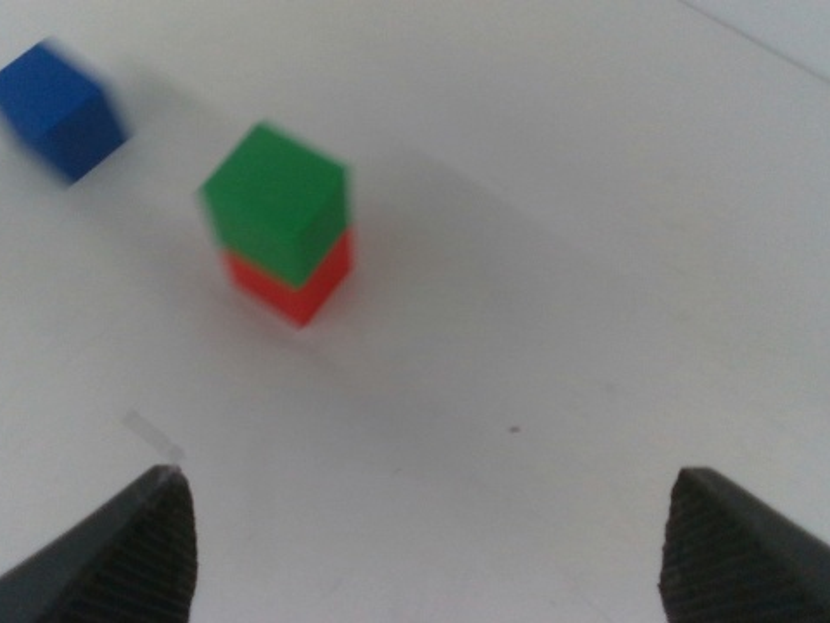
| the blue cube seen at (52,109) camera range | 431 millimeters |
| side shift to align with the blue cube seen at (52,109) | 193 millimeters to the left |
| up/down move to align with the blue cube seen at (52,109) (tool frame) | 25 millimeters up |
